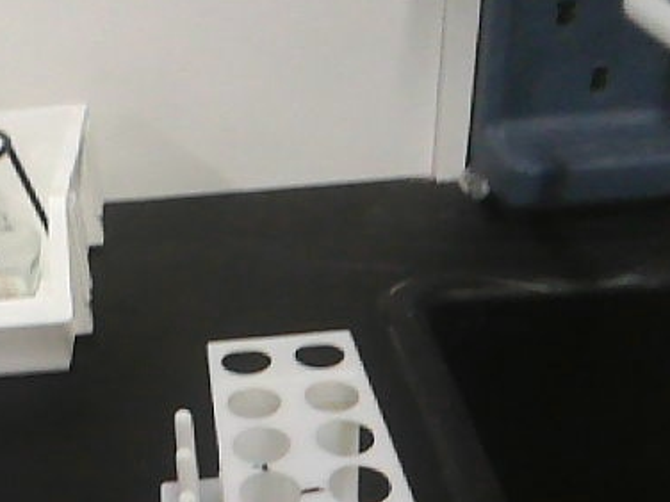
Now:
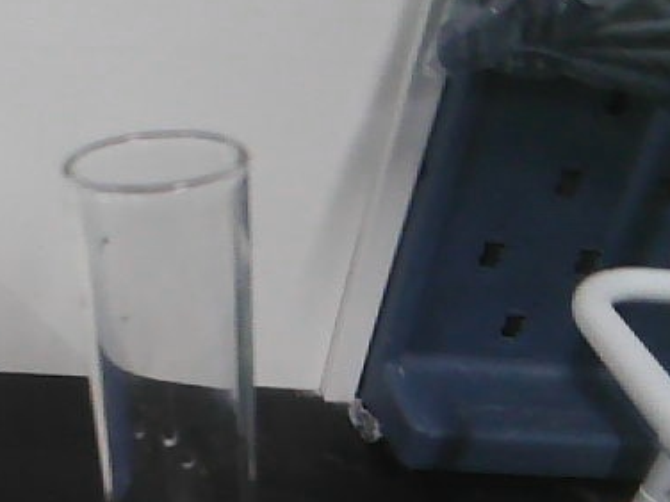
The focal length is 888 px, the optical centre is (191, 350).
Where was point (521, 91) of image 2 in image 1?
out of view
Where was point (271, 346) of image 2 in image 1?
[382, 141]
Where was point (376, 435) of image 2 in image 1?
[485, 190]
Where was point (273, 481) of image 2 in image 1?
[395, 238]
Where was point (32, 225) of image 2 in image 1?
[165, 60]
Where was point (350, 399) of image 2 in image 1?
[459, 175]
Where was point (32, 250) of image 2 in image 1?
[168, 83]
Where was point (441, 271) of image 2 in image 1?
[523, 34]
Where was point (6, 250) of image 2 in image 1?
[146, 87]
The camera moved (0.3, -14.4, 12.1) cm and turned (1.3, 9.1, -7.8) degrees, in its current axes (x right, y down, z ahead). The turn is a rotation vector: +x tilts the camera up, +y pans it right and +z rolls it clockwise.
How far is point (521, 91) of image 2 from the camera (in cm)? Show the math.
Same point in image 1: out of view, so can't triangulate
Depth ≈ 54.1 cm
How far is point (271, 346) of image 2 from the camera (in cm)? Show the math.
Same point in image 1: (382, 141)
Lens distortion: small
Corrected for the turn = (382, 141) rotated by (-1.3, -9.1, 7.8) degrees = (262, 184)
Shift in y = 184 - 346 = -162 px
Pixels from centre = 184 - 350 = -166 px
Depth = (focal length * move down - pixels from centre * move ahead) / shift = (888 * (-14.4) - (-166) * 12.1) / (-162) = (-12787.2 - (-2008.6)) / (-162) = -10778.6 / (-162) = 66.5 cm
